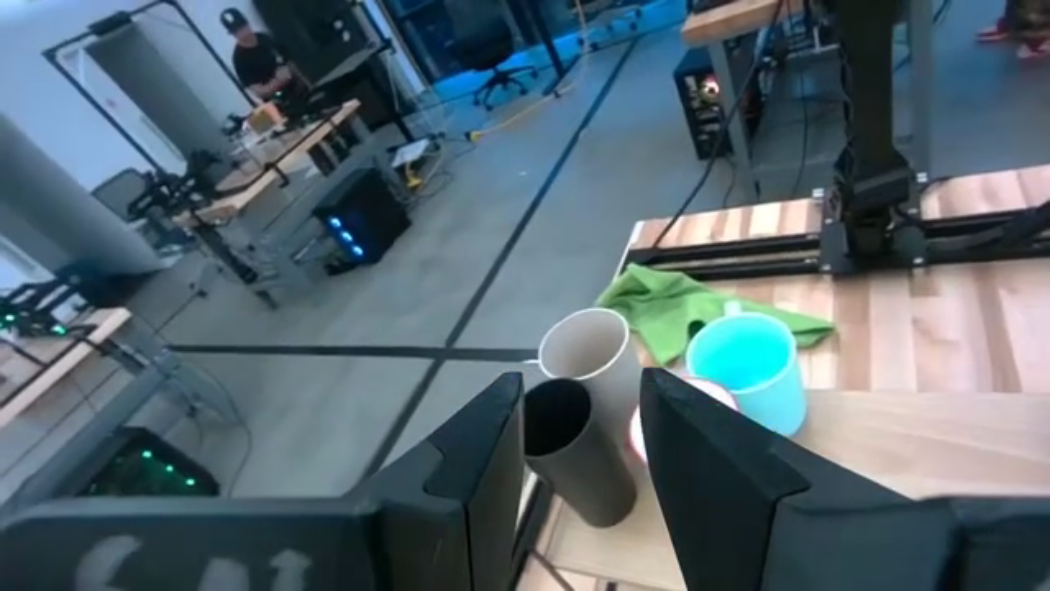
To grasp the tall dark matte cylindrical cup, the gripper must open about 63 millimeters.
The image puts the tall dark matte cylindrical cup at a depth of 404 millimeters.
